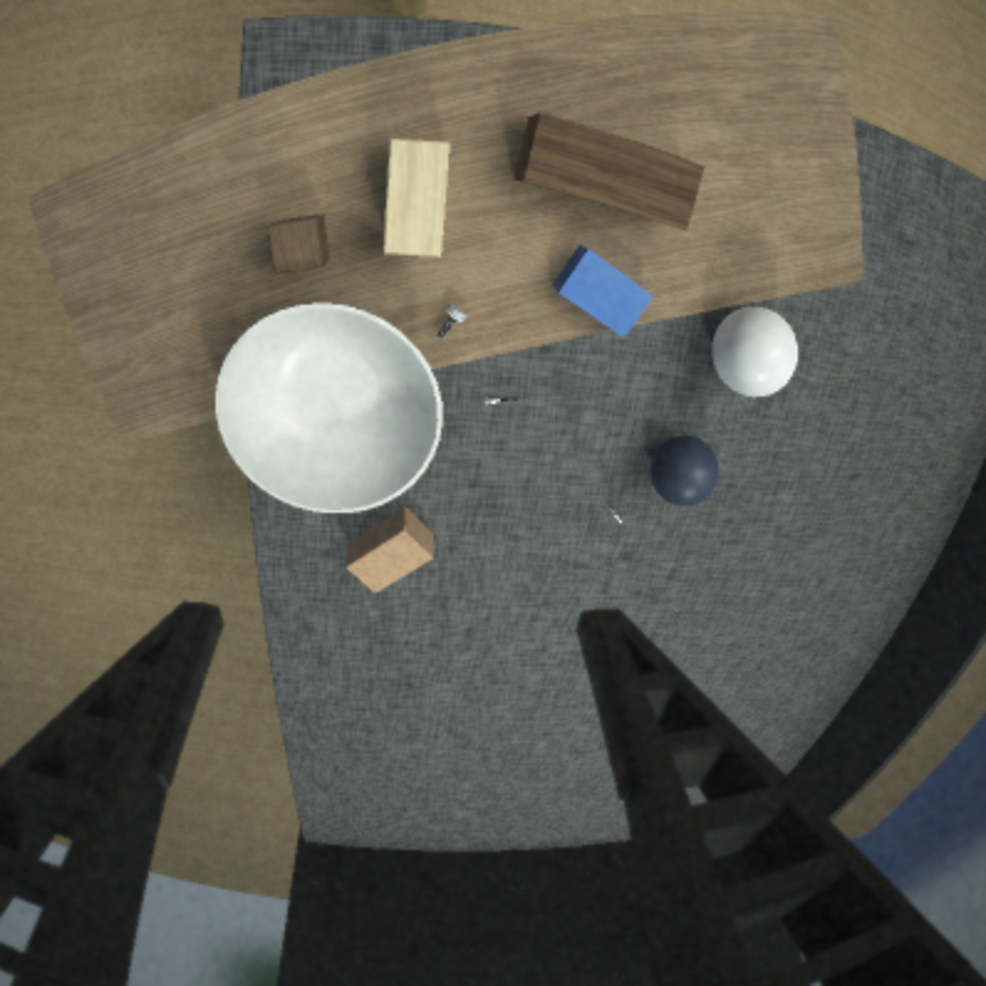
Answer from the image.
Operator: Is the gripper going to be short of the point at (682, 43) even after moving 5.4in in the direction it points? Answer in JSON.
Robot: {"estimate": true}
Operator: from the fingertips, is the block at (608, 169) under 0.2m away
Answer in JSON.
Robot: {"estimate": false}
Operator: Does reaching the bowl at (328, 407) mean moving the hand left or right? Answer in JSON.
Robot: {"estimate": "left"}
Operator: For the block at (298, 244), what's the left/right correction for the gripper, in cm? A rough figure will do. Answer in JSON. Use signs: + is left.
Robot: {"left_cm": 7}
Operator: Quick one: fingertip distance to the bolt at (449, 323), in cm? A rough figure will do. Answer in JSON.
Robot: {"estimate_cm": 32}
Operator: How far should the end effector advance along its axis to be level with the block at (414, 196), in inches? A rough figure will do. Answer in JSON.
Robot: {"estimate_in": 11}
